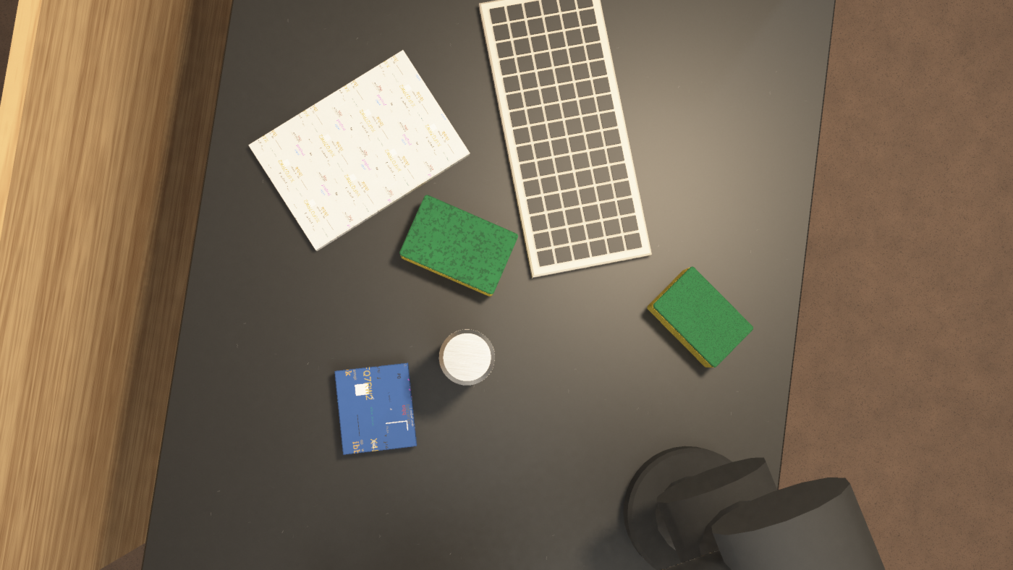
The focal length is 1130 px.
- the can at pixel (467, 356) depth from viewpoint: 1.07 m
- closer one (pixel (336, 40), pixel (781, 500)): pixel (781, 500)
- pixel (536, 312) depth from viewpoint: 1.21 m
- distance the sponge at pixel (458, 245) to the can at pixel (467, 356): 0.15 m
- depth of the keyboard at pixel (564, 134): 1.21 m
